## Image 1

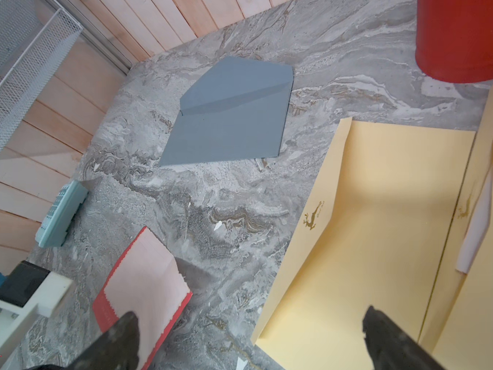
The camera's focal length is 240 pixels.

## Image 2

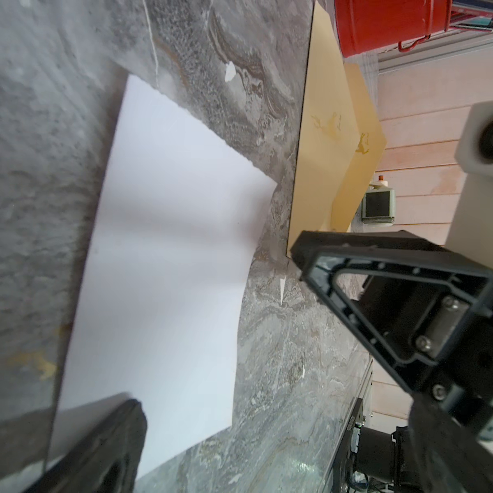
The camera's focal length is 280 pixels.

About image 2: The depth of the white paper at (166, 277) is 0.106 m.
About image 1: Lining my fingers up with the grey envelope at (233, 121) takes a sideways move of 0.035 m to the left.
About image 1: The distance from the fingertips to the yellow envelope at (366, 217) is 0.155 m.
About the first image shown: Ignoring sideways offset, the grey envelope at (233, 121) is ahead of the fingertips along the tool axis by 0.300 m.
